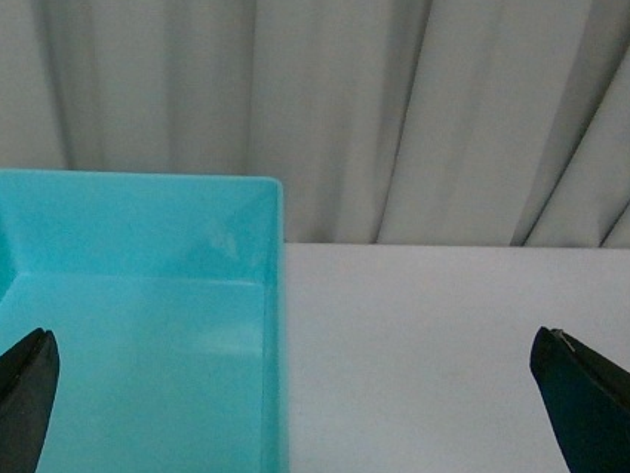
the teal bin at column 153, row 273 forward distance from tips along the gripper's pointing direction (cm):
34.3
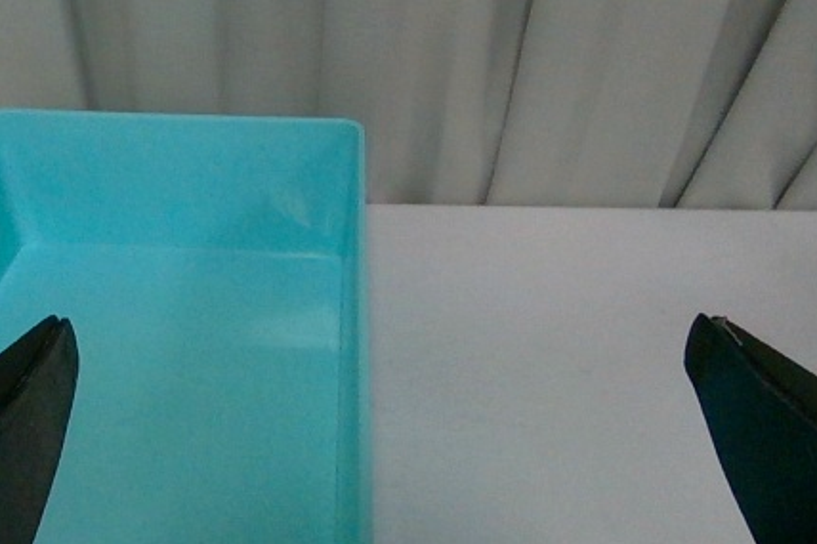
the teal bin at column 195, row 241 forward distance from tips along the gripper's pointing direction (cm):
34.3
